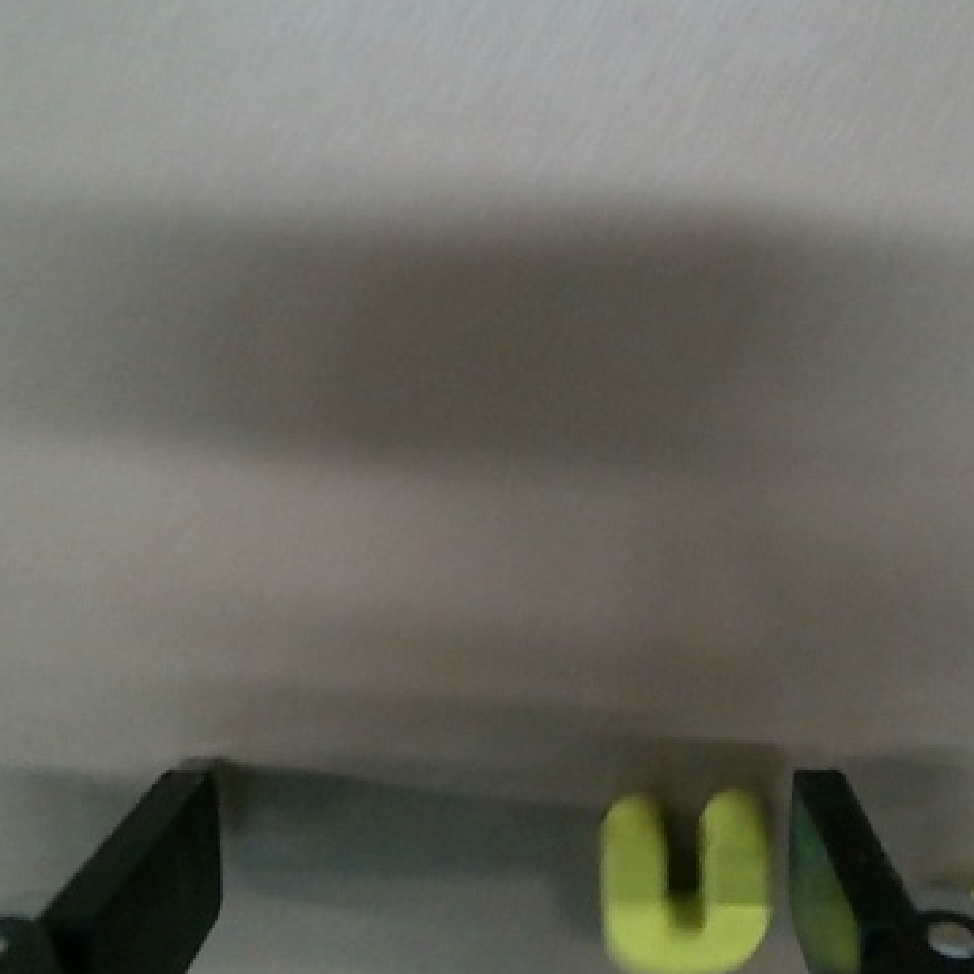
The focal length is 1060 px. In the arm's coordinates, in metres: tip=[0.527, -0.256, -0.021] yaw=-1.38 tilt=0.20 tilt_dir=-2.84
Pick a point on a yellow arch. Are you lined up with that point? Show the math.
Yellow arch: pixel (686, 882)
Spot straight below the gripper: (505, 799)
Error right in the picture ≈ 0.027 m
Error up in the picture ≈ -0.005 m
Picture right, in the arm's axes = (cos(yaw), sin(yaw)) = (cos(-1.38), sin(-1.38)) = (0.190, -0.982)
Picture up, in the arm's axes = (-sin(yaw), cos(yaw)) = (0.982, 0.190)
Move = error right · picture right + error up · picture up = 0.027 · (0.190, -0.982) + (-0.005) · (0.982, 0.190) = (0.000, -0.027) m
Goal = tip + move = (0.527, -0.256) + (0.000, -0.027) = (0.527, -0.283) m
Length of the move = √(0.000² + (-0.027)²) = 0.027 m
Lined up (within 0.02 m)? 0.027 ≥ 0.02, so no
